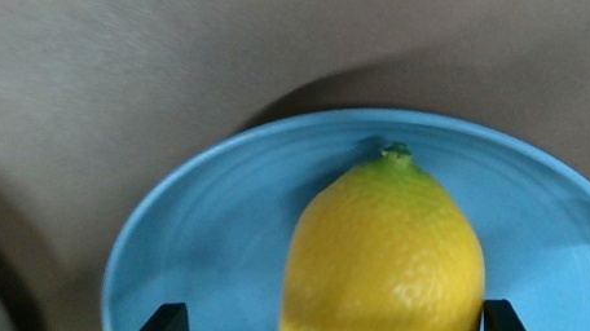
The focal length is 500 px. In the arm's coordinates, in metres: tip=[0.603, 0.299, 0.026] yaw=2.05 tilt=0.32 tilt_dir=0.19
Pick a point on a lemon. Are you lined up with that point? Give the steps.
Lemon: at (386, 278)
Spot straight below the gripper: (337, 308)
Offset right in the picture ≈ 0.017 m
Offset up in the picture ≈ 0.034 m
Picture right, in the arm's axes = (cos(yaw), sin(yaw)) = (cos(2.05), sin(2.05)) = (-0.461, 0.887)
Picture up, in the arm's axes = (-sin(yaw), cos(yaw)) = (-0.887, -0.461)
Move = offset right * picture right + offset up * picture up = 0.017 * (-0.461, 0.887) + 0.034 * (-0.887, -0.461) = (-0.038, -0.001) m
New position = tip + move = (0.603, 0.299) + (-0.038, -0.001) = (0.565, 0.298) m
Length of the move = sqrt((-0.038)^2 + (-0.001)^2) = 0.038 m
Lined up (within 0.02 m)? 0.038 >= 0.02, so no
